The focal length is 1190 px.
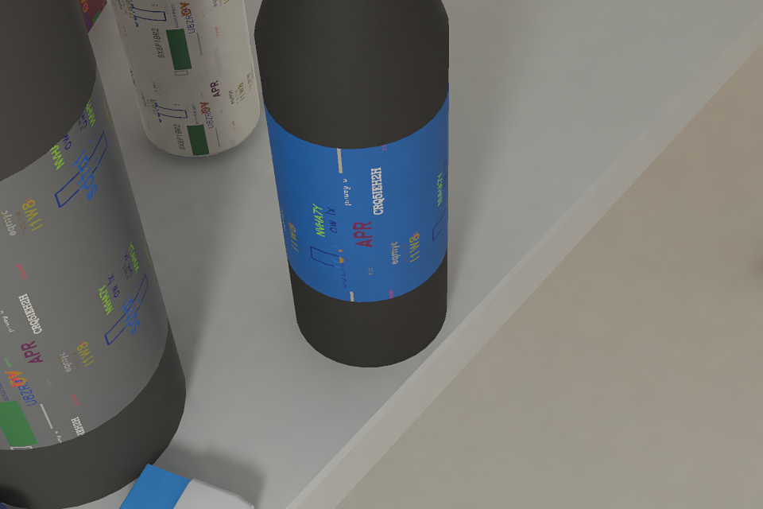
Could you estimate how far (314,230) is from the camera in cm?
39.9

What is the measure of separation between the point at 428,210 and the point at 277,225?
11.7cm

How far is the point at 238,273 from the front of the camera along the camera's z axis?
1.588 ft

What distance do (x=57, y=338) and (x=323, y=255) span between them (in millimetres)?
96

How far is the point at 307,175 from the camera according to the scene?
379mm

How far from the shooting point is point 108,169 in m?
0.342

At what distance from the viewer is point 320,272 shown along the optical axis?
41.5 cm

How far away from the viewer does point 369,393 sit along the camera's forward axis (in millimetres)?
444

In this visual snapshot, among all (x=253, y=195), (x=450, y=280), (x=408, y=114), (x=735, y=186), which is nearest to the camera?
(x=408, y=114)

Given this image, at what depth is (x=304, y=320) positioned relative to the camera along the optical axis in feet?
1.475

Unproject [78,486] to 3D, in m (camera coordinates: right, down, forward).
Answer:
(-0.104, 0.079, 0.409)

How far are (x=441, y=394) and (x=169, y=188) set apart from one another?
0.882 m

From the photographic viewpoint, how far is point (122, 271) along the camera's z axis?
1.193 feet

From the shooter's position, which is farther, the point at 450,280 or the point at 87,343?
the point at 450,280

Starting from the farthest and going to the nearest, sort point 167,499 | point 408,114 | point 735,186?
1. point 735,186
2. point 167,499
3. point 408,114

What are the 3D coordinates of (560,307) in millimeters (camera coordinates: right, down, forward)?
(216, 64, 1440)

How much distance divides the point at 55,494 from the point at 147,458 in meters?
0.033

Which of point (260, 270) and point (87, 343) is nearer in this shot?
point (87, 343)

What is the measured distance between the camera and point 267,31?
0.353 m

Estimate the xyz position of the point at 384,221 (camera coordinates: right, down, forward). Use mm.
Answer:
(1, -11, 390)

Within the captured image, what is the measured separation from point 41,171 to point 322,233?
111mm

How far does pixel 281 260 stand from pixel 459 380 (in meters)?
0.909
